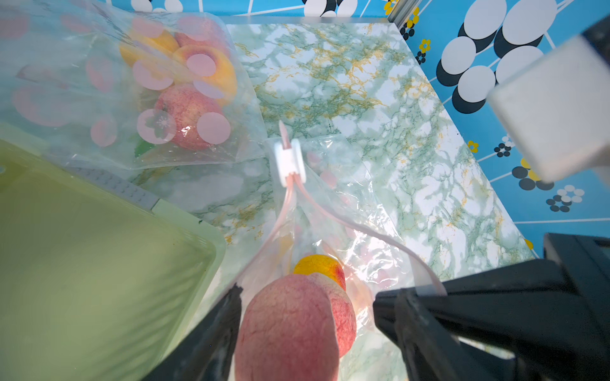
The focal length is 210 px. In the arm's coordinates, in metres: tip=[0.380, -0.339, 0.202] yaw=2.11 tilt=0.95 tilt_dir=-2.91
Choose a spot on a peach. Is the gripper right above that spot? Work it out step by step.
Peach: pixel (344, 314)
Spot straight below the gripper: (253, 288)
Error right in the picture ≈ 0.052 m
Error up in the picture ≈ -0.015 m
Picture right, in the arm's axes = (cos(yaw), sin(yaw)) = (cos(2.11), sin(2.11)) = (-0.513, 0.858)
Picture up, in the arm's axes = (-sin(yaw), cos(yaw)) = (-0.858, -0.513)
Move = error right * picture right + error up * picture up = 0.052 * (-0.513, 0.858) + (-0.015) * (-0.858, -0.513) = (-0.014, 0.052) m
New position = tip + move = (0.380, -0.339) + (-0.014, 0.052) = (0.366, -0.287) m
Length of the move = sqrt((-0.014)^2 + 0.052^2) = 0.054 m
Lined up (within 0.02 m)? 0.054 >= 0.02, so no
